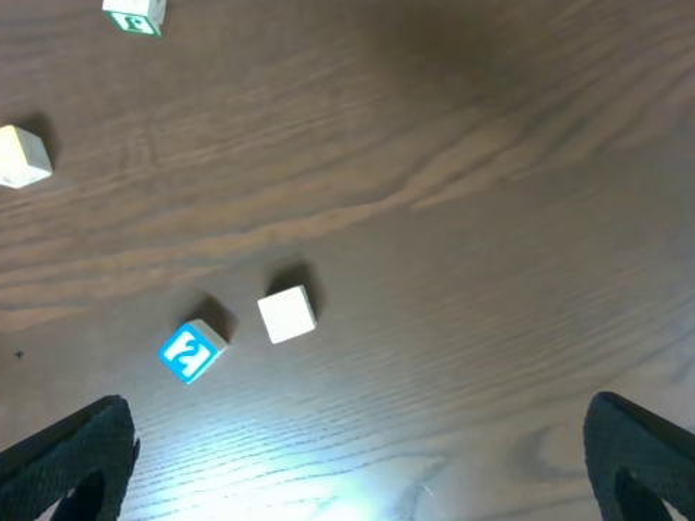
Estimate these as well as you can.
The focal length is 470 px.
**Question:** How far is it, along the gripper's heading, from the fingertips to the block at (13, 159), in centimeters? Just the number.
**Answer:** 23.3

**Question:** how much do i slide the jaws over and up or down so they're lined up on the block at (13, 159)
Use centimeters. Just the number. Positive means left and down.
**Answer:** [+22.5, -0.3]

